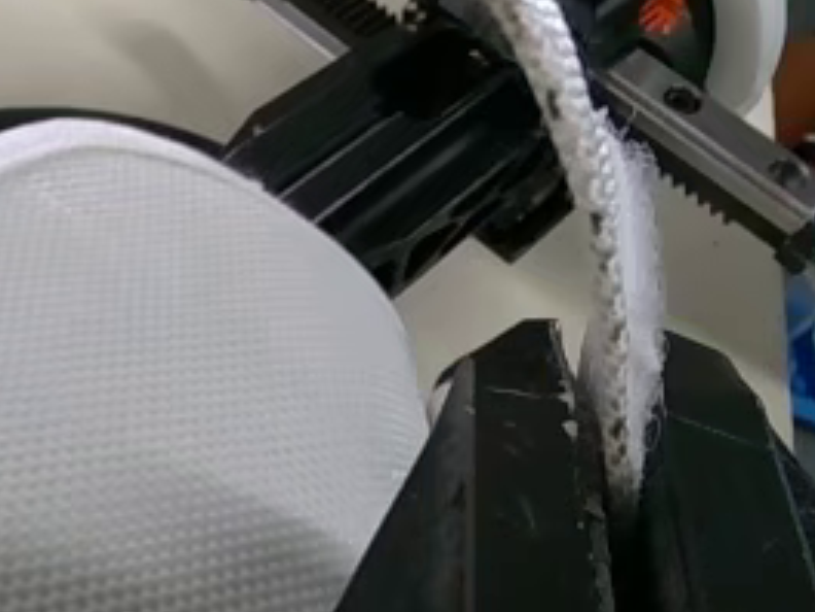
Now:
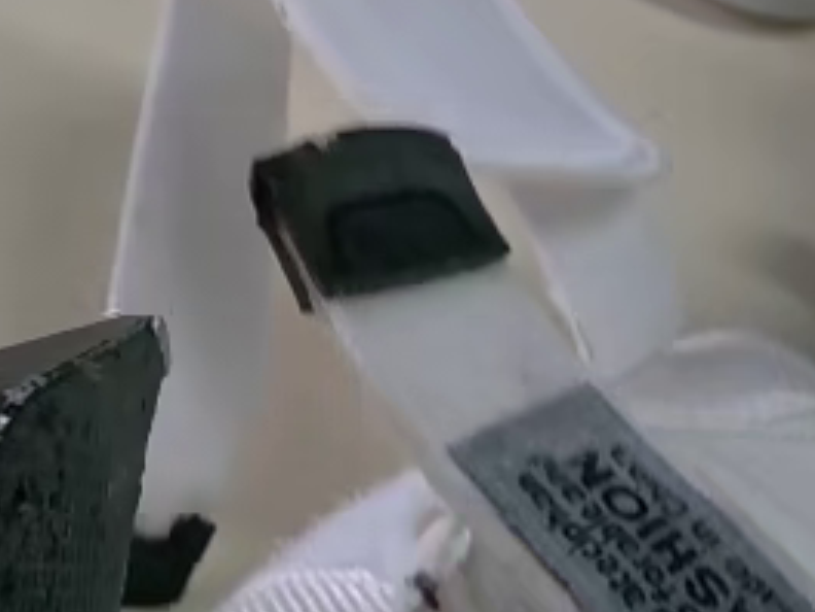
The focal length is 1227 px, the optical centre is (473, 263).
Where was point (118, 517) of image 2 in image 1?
on the gripper
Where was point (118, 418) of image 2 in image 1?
on the gripper
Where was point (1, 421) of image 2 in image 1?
on the gripper
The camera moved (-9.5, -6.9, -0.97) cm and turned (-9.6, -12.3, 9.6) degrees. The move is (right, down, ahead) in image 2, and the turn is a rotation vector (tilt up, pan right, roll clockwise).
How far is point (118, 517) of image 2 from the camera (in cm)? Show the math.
In image 1: it moves with the camera, so can't triangulate
Depth ≈ 9.0 cm
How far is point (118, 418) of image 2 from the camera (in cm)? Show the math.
In image 1: it moves with the camera, so can't triangulate
Depth ≈ 9.1 cm
